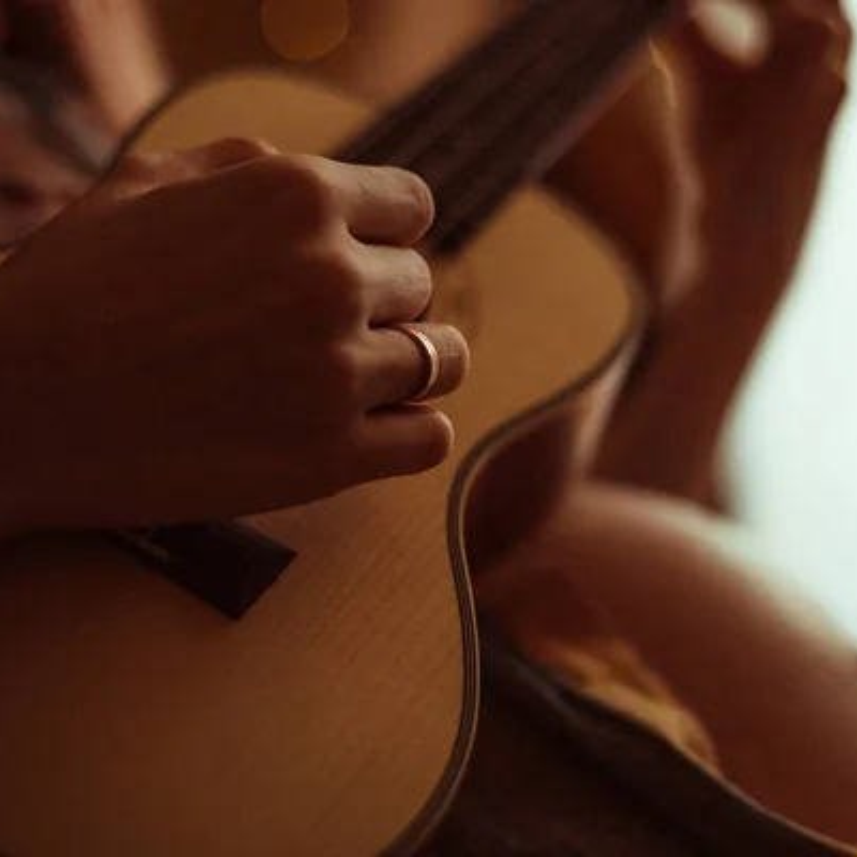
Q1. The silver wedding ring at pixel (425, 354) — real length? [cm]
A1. Around 2.0cm

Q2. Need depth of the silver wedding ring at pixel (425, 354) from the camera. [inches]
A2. Around 21.8in

